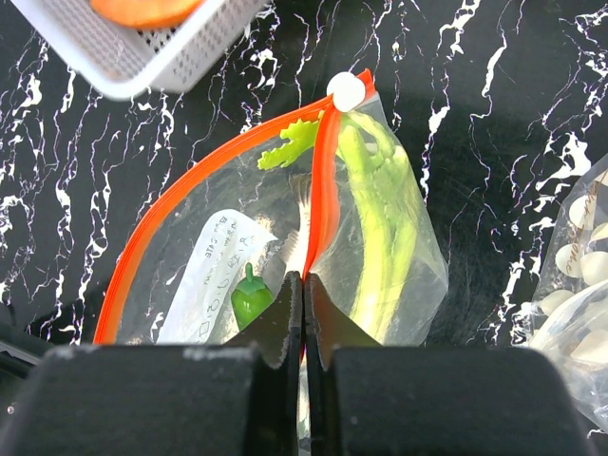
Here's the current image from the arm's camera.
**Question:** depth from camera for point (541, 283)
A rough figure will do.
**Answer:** approx. 33 cm

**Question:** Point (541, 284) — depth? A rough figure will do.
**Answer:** approx. 33 cm

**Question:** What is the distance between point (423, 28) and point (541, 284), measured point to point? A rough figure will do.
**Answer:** approx. 27 cm

